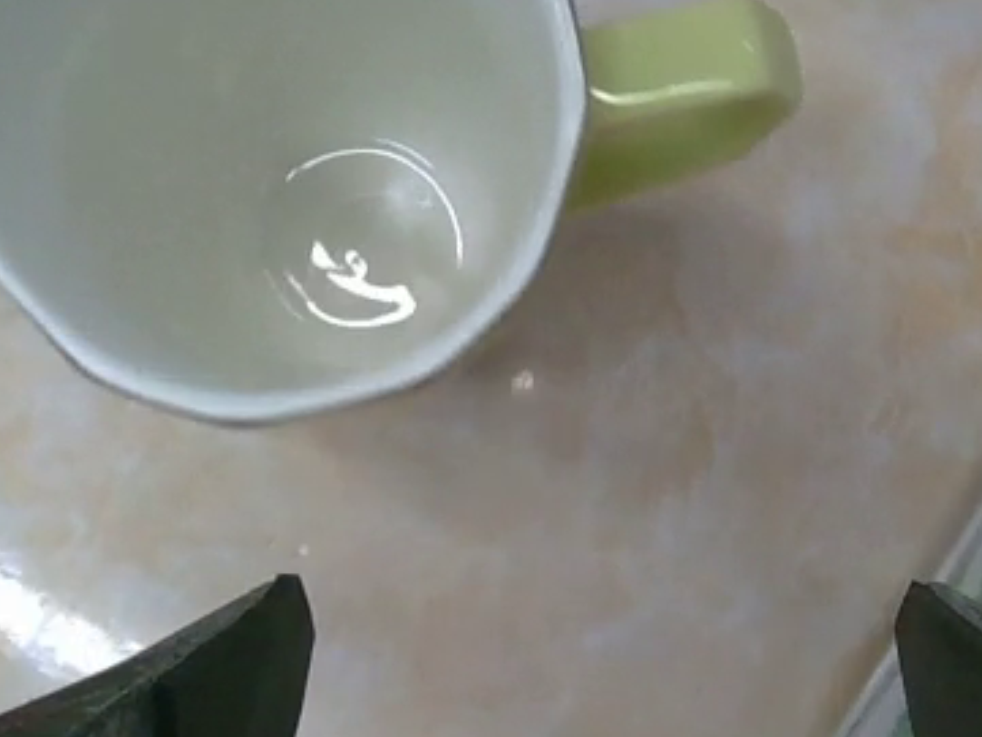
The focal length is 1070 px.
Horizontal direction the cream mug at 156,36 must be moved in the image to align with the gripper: right.
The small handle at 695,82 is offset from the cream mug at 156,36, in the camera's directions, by 7.5 cm right, 0.6 cm down and 0.1 cm forward.
